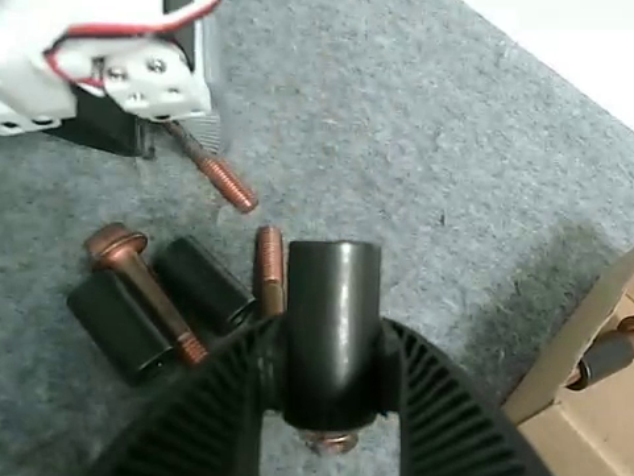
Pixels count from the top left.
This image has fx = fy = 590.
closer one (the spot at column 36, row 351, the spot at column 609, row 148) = spot at column 36, row 351
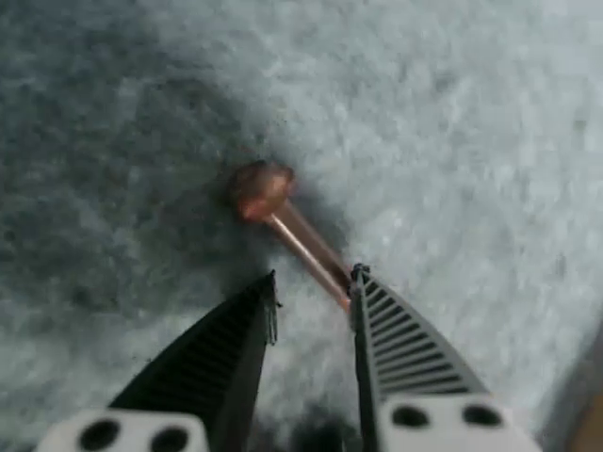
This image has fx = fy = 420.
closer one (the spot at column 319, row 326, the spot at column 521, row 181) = spot at column 319, row 326
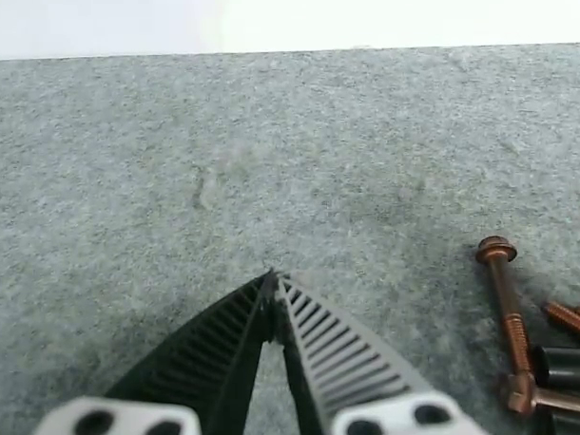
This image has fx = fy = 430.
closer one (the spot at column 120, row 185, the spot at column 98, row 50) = spot at column 120, row 185
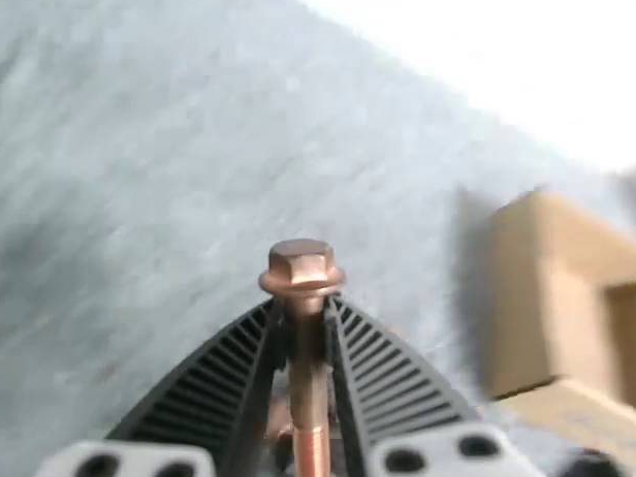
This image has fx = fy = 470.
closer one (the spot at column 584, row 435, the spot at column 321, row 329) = spot at column 321, row 329
